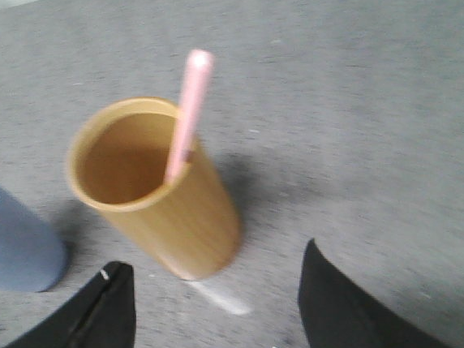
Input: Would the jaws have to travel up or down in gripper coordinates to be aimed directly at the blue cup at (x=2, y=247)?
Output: You'd move down.
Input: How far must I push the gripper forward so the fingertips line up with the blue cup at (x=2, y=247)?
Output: Looks like 15.4 centimetres.
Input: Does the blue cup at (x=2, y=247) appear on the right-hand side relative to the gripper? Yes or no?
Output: No
